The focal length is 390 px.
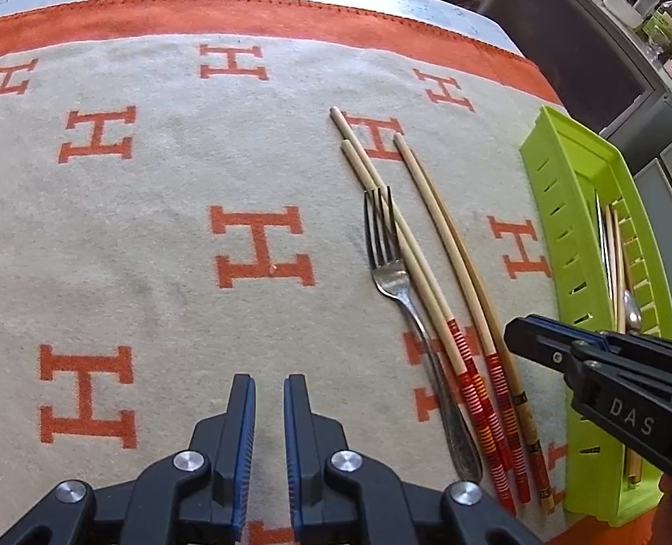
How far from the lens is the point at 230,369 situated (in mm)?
160

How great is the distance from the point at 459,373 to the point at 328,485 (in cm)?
13.2

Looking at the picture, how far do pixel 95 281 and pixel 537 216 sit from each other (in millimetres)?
291

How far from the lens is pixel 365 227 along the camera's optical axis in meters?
0.21

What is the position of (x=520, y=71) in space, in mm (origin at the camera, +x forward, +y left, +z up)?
(377, -227, 233)

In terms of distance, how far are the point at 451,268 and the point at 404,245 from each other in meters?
0.03

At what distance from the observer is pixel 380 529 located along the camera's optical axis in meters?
0.06

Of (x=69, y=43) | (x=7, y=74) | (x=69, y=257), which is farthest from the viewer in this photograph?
(x=69, y=43)

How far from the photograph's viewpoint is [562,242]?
0.24 m

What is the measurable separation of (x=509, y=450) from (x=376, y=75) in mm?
272

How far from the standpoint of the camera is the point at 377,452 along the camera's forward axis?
0.538 feet

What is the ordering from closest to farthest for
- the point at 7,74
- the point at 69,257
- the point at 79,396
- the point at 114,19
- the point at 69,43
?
1. the point at 79,396
2. the point at 69,257
3. the point at 7,74
4. the point at 69,43
5. the point at 114,19

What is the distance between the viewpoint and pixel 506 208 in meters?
0.26

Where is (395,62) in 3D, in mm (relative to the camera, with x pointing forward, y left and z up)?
(293, -56, 177)

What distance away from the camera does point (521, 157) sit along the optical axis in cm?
29.3

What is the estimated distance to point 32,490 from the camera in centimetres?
10.8

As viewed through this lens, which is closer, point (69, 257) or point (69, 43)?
point (69, 257)

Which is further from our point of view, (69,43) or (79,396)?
(69,43)

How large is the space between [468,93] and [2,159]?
0.36 metres

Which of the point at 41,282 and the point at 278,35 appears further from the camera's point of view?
the point at 278,35

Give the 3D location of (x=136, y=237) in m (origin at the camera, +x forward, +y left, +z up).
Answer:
(0.169, 0.096, 0.018)

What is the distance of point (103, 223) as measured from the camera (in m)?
0.17

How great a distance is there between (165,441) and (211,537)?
8.9cm
